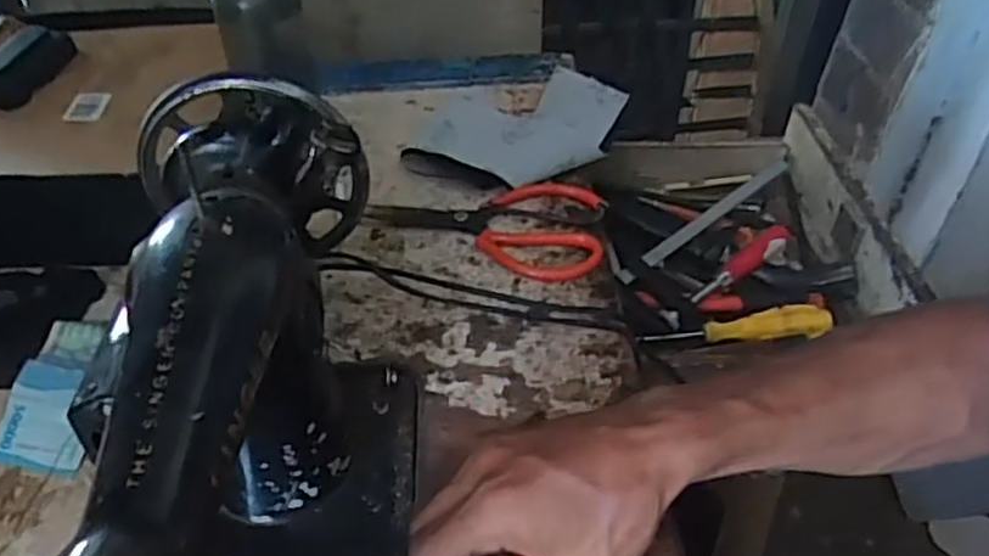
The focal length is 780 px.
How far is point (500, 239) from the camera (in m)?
0.653
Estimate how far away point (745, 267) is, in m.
0.709
